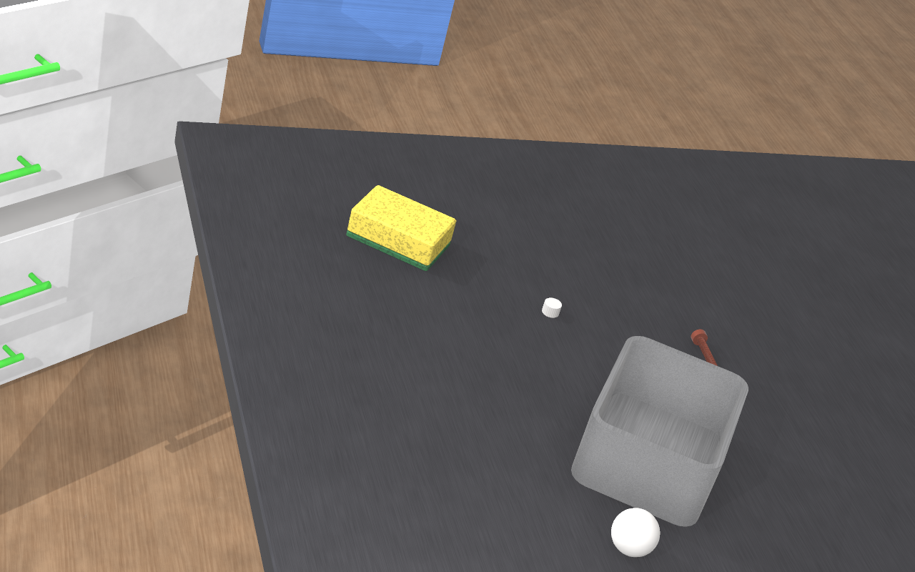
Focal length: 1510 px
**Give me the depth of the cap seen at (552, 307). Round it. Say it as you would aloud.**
one hundred forty-eight centimetres

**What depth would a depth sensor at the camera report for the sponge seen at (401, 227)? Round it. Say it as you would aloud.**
one hundred forty-nine centimetres

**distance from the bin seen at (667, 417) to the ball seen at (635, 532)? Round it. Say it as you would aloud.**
twenty centimetres

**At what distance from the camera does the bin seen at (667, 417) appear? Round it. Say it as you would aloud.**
one hundred thirty-nine centimetres

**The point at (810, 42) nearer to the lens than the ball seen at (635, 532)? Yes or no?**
no

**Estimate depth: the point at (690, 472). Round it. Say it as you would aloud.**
one hundred twenty-five centimetres

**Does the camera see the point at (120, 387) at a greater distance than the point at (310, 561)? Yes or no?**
yes

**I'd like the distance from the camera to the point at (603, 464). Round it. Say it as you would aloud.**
one hundred twenty-eight centimetres

